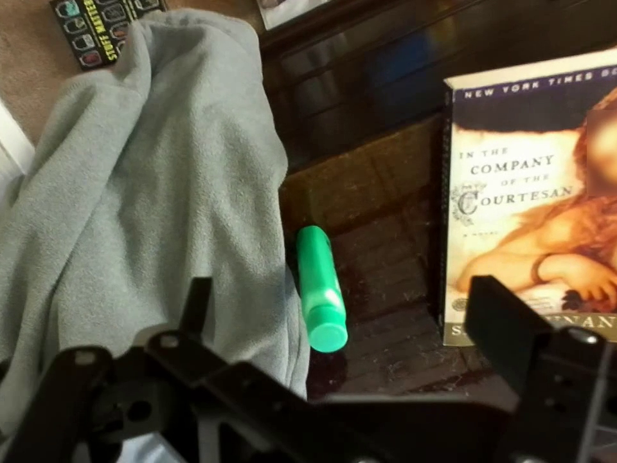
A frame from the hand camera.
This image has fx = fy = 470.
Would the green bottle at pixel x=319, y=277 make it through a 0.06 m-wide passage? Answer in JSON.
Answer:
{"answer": true}
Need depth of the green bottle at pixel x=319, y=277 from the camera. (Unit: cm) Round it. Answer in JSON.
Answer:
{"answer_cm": 29}
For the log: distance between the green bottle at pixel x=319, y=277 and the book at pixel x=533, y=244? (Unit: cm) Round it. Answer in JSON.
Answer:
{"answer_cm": 15}
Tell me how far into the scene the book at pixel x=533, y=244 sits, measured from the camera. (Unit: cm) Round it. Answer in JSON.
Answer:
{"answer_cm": 31}
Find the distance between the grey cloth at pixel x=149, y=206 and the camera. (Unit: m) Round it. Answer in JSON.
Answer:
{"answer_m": 0.32}
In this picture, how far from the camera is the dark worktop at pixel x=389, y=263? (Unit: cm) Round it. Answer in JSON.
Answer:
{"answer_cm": 35}
